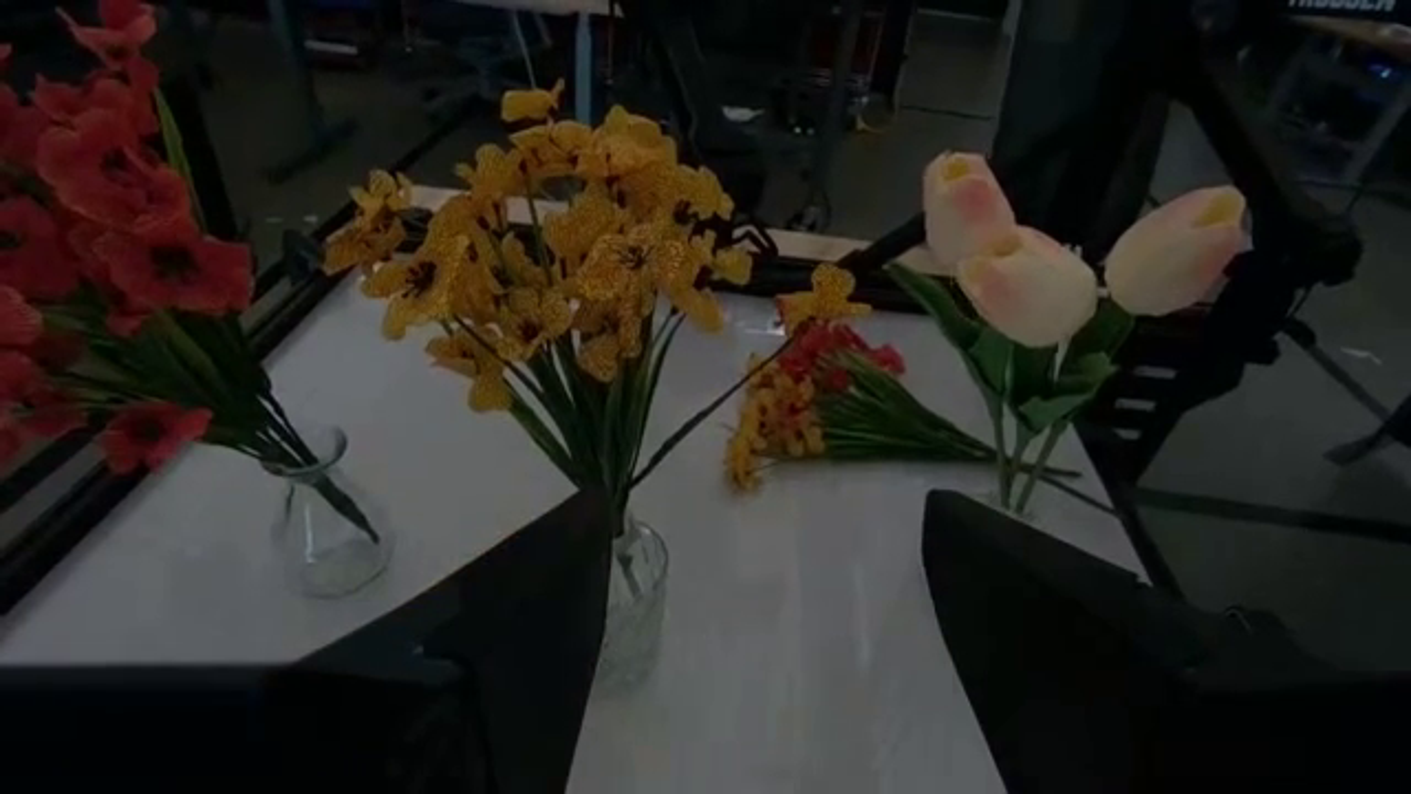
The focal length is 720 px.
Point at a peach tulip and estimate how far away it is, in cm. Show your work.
Location: (1178, 245)
Edges: (1158, 208), (1202, 297)
Size in pixels = √((1202 − 1158)² + (297 − 208)²) = 99 px
Real size ≈ 3.2 cm
Distance = focal length × real size / size in pixels = 720 × 3.2 / 99 = 23.3 cm
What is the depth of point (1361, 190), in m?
3.918
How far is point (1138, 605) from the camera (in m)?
0.069
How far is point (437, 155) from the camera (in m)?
3.205
